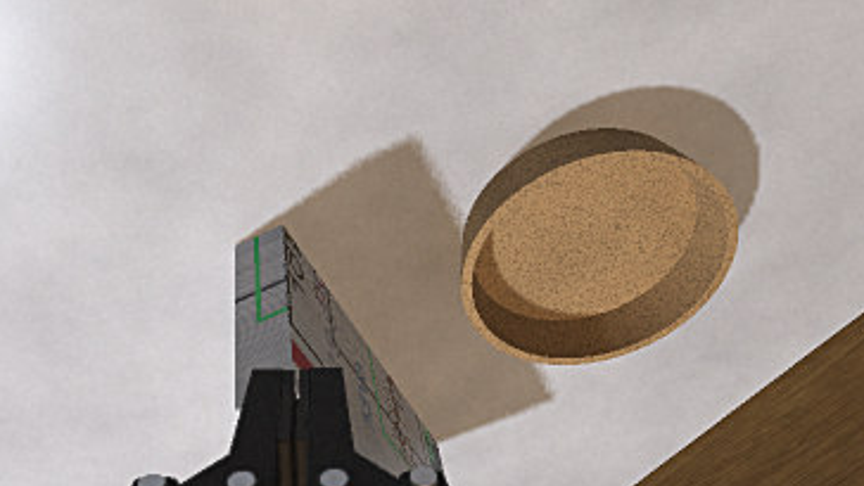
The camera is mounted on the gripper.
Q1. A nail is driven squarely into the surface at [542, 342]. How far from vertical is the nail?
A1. 76 deg

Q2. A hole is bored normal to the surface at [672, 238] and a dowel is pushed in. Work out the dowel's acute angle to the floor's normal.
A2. 0 deg

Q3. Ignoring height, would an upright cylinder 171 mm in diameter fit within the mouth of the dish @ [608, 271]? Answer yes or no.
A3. No

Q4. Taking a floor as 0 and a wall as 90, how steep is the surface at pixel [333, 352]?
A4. 90 deg

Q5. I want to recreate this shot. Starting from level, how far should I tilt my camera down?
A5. 48 deg

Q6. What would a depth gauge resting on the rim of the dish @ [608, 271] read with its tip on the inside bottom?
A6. 16 mm

